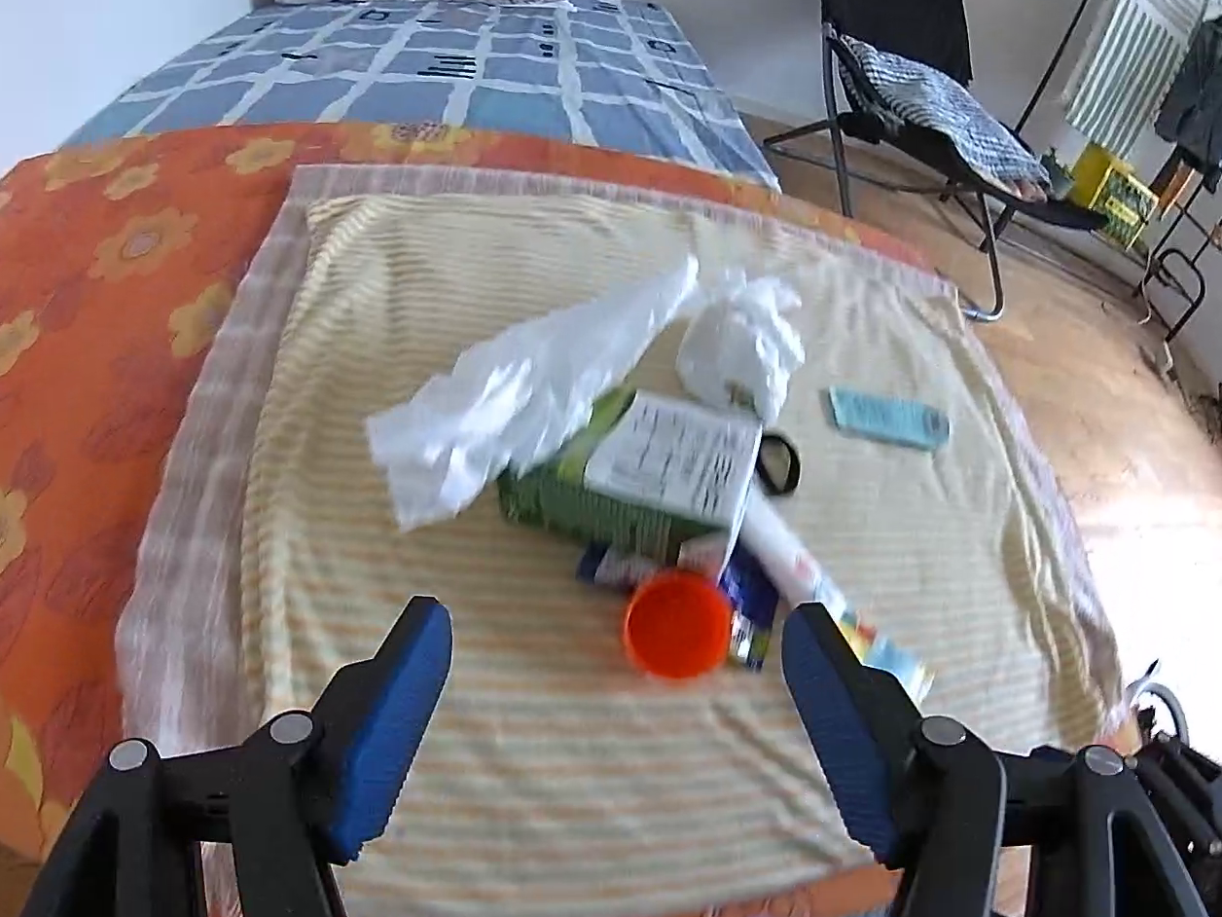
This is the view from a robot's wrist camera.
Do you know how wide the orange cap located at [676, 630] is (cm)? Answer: Somewhere near 4.6 cm.
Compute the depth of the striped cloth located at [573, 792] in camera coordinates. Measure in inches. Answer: Depth: 8.6 in.
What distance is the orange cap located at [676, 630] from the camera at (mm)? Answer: I'd estimate 242 mm.
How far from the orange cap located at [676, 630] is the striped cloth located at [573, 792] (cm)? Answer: Straight line: 8.2 cm.
